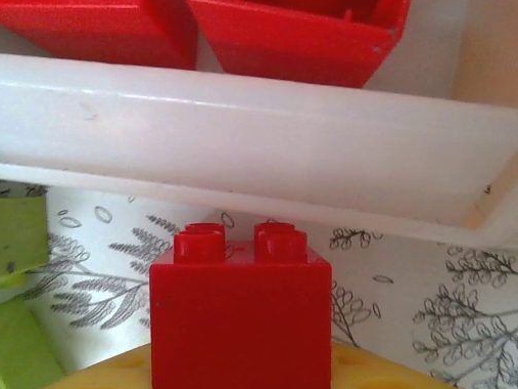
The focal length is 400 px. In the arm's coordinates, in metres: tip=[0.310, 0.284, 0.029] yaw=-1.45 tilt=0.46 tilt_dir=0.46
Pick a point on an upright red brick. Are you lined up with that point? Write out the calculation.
Upright red brick: at (241, 334)
Going straight down, the gripper lands at: (238, 362)
Offset right in the image ≈ 0.005 m
Offset up in the image ≈ 0.016 m
Image right, in the arm's axes = (cos(yaw), sin(yaw)) = (cos(-1.45), sin(-1.45)) = (0.121, -0.993)
Image up, in the arm's axes = (-sin(yaw), cos(yaw)) = (0.993, 0.121)
Move = offset right * image right + offset up * image up = 0.005 * (0.121, -0.993) + 0.016 * (0.993, 0.121) = (0.016, -0.003) m
New position = tip + move = (0.310, 0.284) + (0.016, -0.003) = (0.326, 0.281) m
Distance to move = sqrt(0.016^2 + (-0.003)^2) = 0.016 m
Lined up (within 0.02 m)? 0.016 < 0.02, so yes
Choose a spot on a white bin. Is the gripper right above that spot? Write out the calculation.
White bin: at (210, 134)
Going straight down, the gripper lands at: (238, 362)
Offset right in the image ≈ 0.001 m
Offset up in the image ≈ 0.048 m
Image right, in the arm's axes = (cos(yaw), sin(yaw)) = (cos(-1.45), sin(-1.45)) = (0.121, -0.993)
Image up, in the arm's axes = (-sin(yaw), cos(yaw)) = (0.993, 0.121)
Move = offset right * image right + offset up * image up = 0.001 * (0.121, -0.993) + 0.048 * (0.993, 0.121) = (0.048, 0.005) m
New position = tip + move = (0.310, 0.284) + (0.048, 0.005) = (0.358, 0.289) m
Distance to move = sqrt(0.048^2 + 0.005^2) = 0.048 m
Lined up (within 0.02 m)? 0.048 >= 0.02, so no
